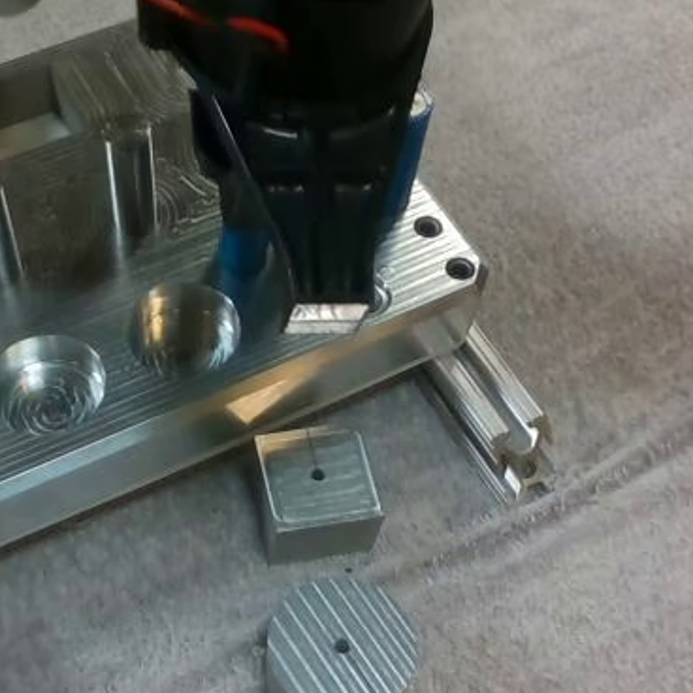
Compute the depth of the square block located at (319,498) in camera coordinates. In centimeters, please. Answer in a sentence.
In this image, the depth of the square block located at (319,498) is roughly 40.3 cm.
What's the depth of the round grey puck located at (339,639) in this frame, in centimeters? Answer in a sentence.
From the viewpoint of this photo, the round grey puck located at (339,639) is 37.8 cm away.
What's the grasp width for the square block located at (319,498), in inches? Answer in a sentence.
For the square block located at (319,498), the width is 1.6 in.
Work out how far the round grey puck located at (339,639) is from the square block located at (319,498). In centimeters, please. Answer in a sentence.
The round grey puck located at (339,639) and the square block located at (319,498) sit about 5.2 cm from each other.
